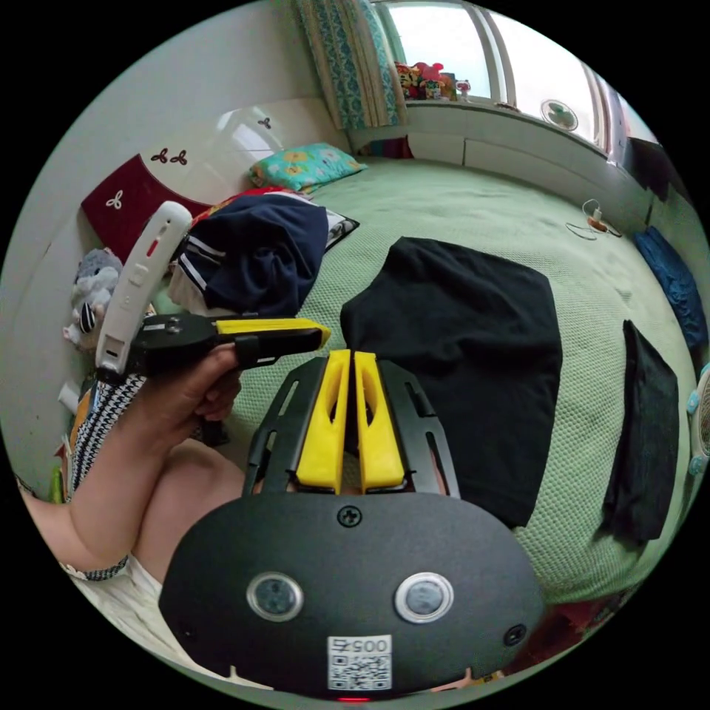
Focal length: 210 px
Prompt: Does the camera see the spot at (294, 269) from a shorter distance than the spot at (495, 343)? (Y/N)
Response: N

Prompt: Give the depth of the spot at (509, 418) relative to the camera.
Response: approximately 18.1 centimeters

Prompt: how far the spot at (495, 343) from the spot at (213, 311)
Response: approximately 45.7 centimeters

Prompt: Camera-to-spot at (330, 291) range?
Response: approximately 34.9 centimeters

